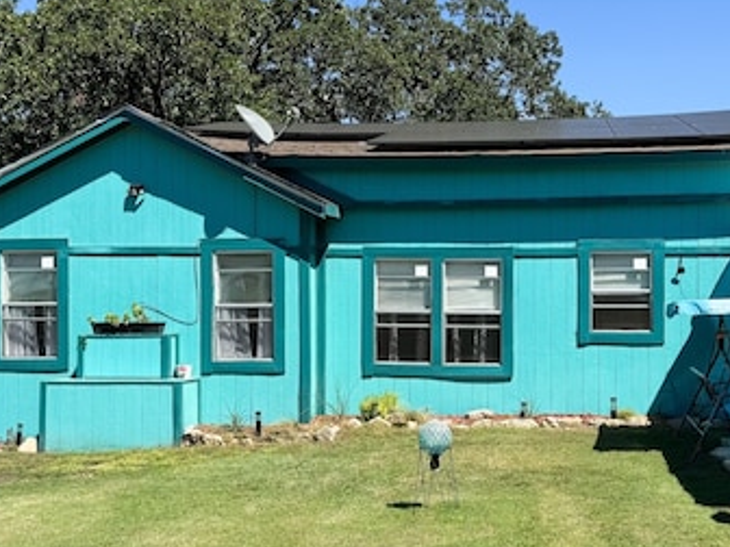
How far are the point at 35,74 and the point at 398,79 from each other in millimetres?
17543

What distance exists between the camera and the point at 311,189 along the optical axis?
13.3 meters

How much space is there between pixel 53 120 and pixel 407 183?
35.3 feet

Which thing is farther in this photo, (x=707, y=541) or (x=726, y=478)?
(x=726, y=478)

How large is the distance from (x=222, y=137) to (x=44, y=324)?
444 cm

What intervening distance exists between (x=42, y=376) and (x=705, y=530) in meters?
9.32

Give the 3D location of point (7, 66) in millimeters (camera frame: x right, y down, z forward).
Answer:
(-7255, -4238, 19895)

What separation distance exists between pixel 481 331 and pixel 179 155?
4.71 m

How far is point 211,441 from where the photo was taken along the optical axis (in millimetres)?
11719

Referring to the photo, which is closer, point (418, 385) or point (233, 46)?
point (418, 385)

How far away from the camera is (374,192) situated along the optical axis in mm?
13059

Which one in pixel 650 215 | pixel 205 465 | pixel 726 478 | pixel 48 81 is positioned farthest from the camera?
pixel 48 81

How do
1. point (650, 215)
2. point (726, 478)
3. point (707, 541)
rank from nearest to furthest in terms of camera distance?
point (707, 541), point (726, 478), point (650, 215)

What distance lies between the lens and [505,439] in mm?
10968

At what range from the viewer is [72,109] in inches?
814

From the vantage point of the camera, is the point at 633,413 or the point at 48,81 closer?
the point at 633,413

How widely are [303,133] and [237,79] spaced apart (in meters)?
6.72

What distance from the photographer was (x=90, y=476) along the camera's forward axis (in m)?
10.1

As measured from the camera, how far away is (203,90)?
69.5 ft

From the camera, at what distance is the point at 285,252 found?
12444mm

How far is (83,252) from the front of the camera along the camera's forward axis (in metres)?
13.0

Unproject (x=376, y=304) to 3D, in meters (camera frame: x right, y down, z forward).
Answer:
(0.18, 0.44, 12.96)

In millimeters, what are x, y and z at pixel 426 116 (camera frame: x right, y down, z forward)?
(2539, -6371, 37665)
